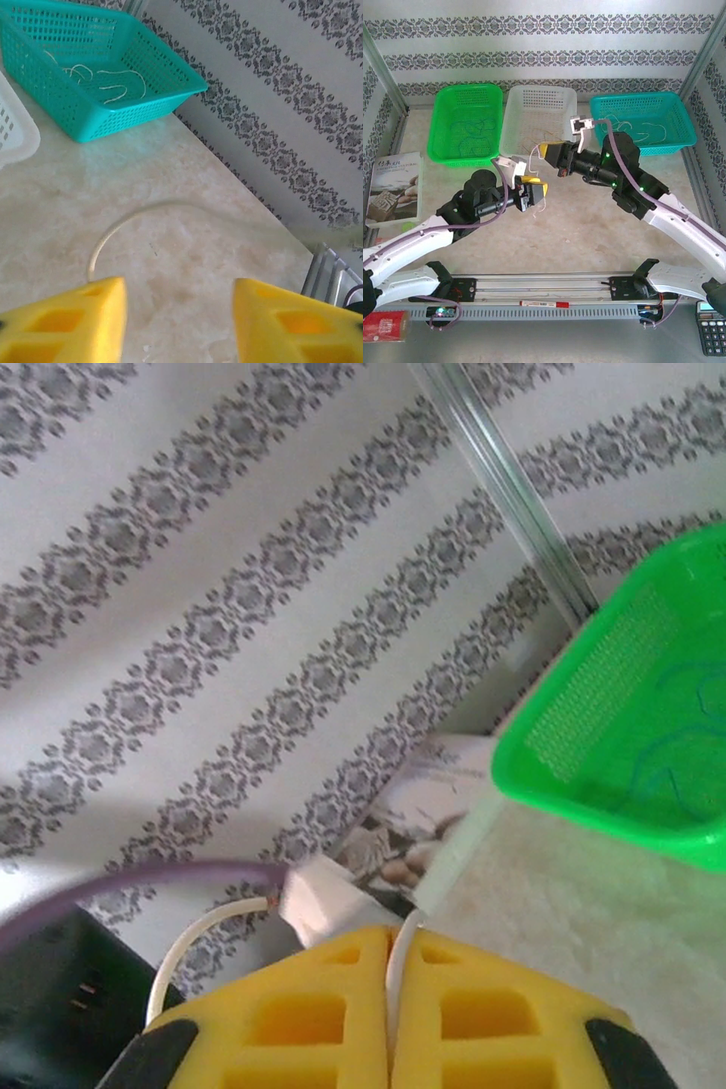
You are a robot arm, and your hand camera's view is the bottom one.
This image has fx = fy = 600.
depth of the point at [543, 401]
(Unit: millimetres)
Approximately 672 millimetres.
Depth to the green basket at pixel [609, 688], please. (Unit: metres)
Approximately 0.631 metres.
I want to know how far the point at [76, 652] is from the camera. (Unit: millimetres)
Approximately 624 millimetres.
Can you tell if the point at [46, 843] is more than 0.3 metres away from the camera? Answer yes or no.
Yes.
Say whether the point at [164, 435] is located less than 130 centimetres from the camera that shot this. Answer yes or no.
Yes.
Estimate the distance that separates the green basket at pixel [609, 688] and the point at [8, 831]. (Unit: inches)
Approximately 25.6 inches.
